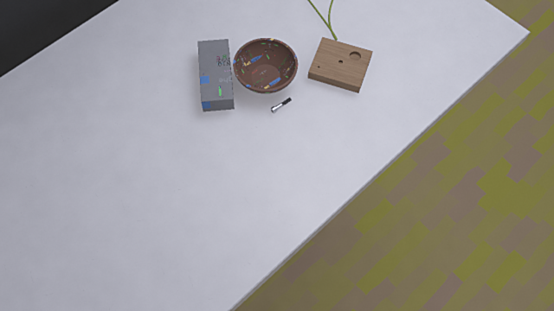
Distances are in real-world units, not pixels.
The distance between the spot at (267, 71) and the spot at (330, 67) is 13 cm.
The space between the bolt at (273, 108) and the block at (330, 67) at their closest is 6 cm.
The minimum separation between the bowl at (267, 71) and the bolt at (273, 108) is 2 cm.
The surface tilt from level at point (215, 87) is 0 deg.
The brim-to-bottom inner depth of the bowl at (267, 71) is 4 cm.
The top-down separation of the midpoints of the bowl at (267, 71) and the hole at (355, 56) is 18 cm.
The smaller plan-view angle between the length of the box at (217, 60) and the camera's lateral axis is 84 deg.
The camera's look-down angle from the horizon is 63 deg.
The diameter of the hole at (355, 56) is 2 cm.
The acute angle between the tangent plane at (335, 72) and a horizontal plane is 0 deg.
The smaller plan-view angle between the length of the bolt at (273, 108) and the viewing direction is 52 deg.
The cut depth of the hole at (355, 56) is 1 cm.
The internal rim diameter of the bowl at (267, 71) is 12 cm.
